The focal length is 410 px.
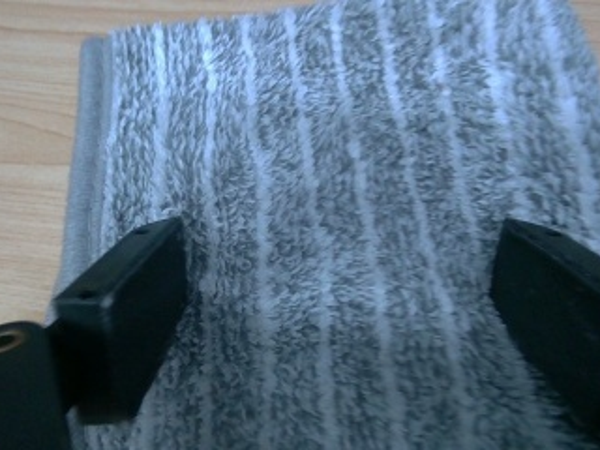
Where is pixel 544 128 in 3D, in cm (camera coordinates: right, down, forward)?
(6.0, -2.4, 9.9)

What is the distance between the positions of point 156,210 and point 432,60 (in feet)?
0.267

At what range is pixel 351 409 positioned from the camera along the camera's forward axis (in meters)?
0.085

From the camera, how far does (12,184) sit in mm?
135

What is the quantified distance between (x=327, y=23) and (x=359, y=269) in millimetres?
71

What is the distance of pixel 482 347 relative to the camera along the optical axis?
0.257 feet

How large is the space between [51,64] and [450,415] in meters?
0.177

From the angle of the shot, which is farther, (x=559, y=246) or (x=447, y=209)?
(x=447, y=209)

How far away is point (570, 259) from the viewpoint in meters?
0.067

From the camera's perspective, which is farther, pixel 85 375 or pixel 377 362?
pixel 377 362

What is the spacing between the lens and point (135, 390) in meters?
0.068

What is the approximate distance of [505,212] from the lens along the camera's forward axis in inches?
3.57

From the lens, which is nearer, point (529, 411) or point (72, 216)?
point (529, 411)

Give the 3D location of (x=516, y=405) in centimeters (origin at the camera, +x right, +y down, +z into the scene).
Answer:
(4.0, 3.3, 7.4)

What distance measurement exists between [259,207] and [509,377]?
6.4 cm

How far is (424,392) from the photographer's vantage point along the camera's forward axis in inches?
3.01

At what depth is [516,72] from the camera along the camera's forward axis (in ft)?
0.341
